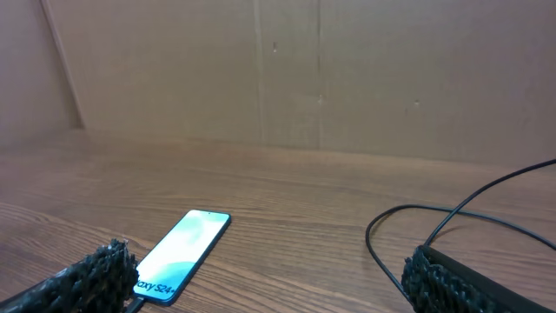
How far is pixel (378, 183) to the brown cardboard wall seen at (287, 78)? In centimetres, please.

29.6 centimeters

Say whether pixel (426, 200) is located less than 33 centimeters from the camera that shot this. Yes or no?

No

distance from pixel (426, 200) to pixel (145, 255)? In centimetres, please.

42.2 centimeters

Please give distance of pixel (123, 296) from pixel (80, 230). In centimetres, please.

44.0 centimeters

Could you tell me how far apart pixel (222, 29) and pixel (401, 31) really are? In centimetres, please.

37.8 centimeters

